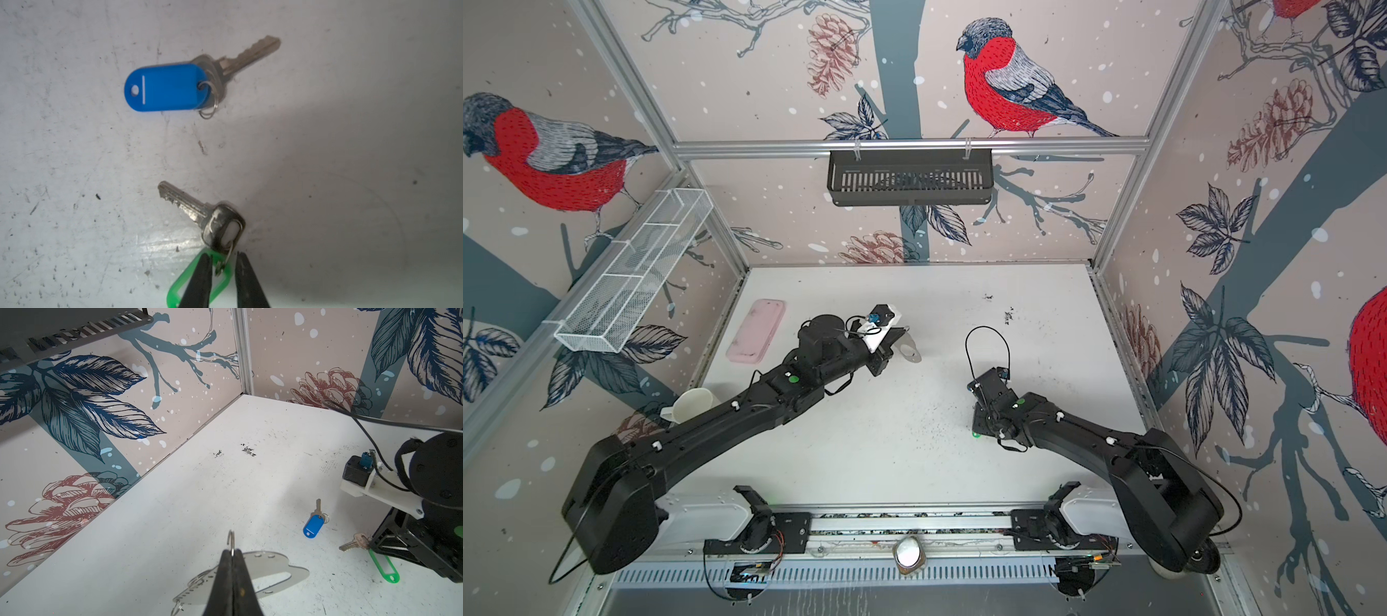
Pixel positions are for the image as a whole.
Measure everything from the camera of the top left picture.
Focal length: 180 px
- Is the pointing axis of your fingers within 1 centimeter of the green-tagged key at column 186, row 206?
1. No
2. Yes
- 1
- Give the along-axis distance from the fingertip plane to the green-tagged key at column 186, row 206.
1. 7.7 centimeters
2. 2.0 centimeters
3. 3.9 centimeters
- 2
